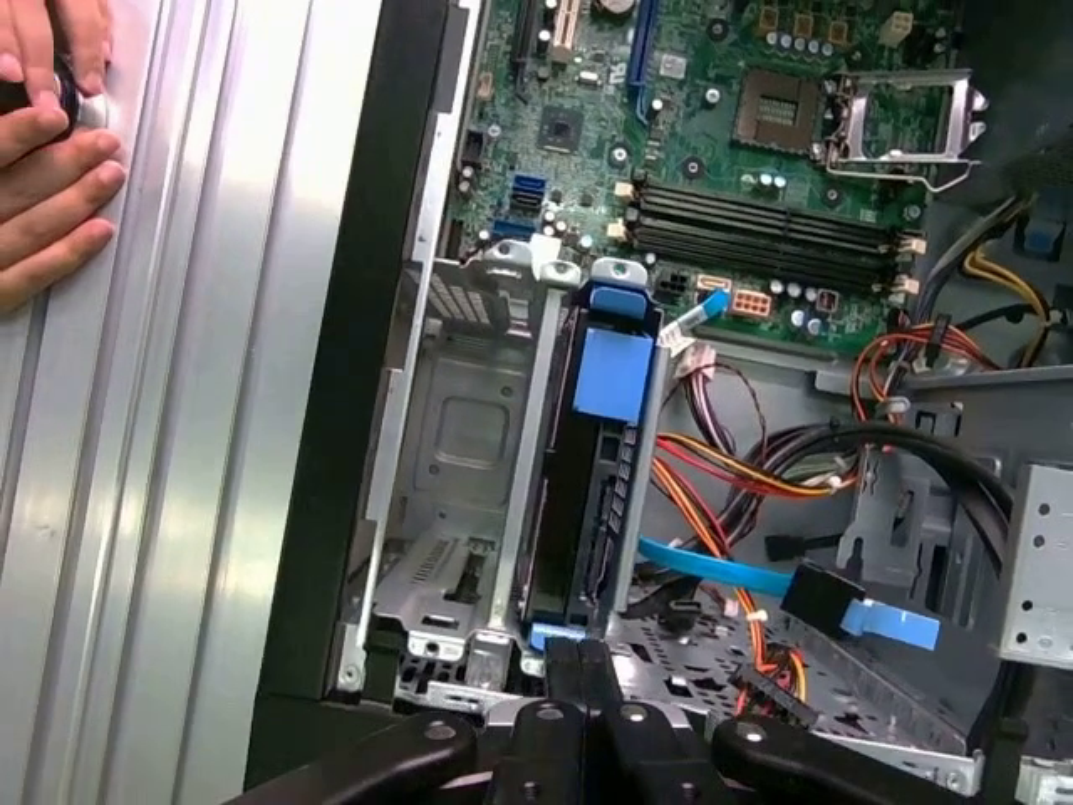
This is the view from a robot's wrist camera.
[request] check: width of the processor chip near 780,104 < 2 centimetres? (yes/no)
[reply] No.
